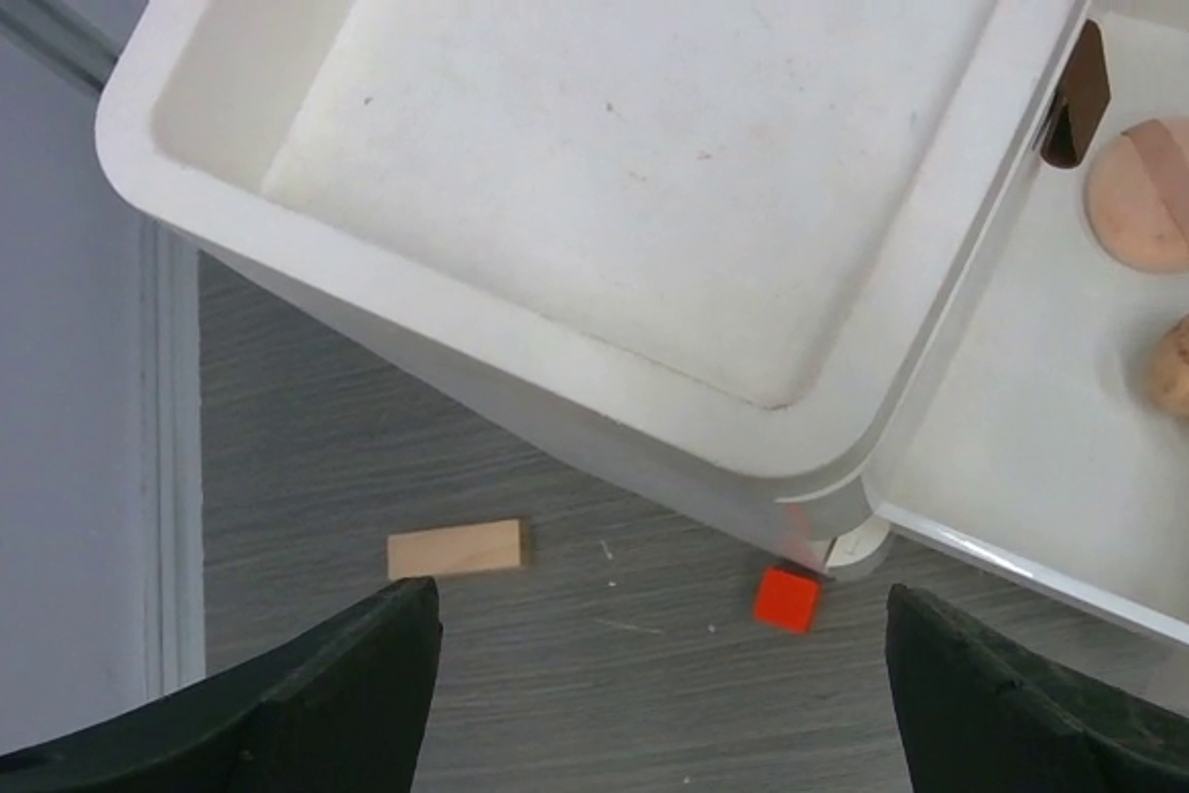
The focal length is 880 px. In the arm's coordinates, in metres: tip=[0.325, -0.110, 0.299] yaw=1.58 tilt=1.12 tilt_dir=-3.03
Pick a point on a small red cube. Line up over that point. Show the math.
Small red cube: pixel (785, 604)
Where the gripper would land: (797, 664)
Error right in the picture ≈ -0.002 m
Error up in the picture ≈ 0.025 m
Picture right, in the arm's axes = (cos(yaw), sin(yaw)) = (cos(1.58), sin(1.58)) = (-0.009, 1.000)
Picture up, in the arm's axes = (-sin(yaw), cos(yaw)) = (-1.000, -0.009)
Move = error right × picture right + error up × picture up = -0.002 × (-0.009, 1.000) + 0.025 × (-1.000, -0.009) = (-0.025, -0.002) m
Target = tip + move = (0.325, -0.110) + (-0.025, -0.002) = (0.300, -0.112) m
Distance to move = √((-0.025)² + (-0.002)²) = 0.025 m
Lined up before the move (within 0.02 m)? 0.025 ≥ 0.02, so no
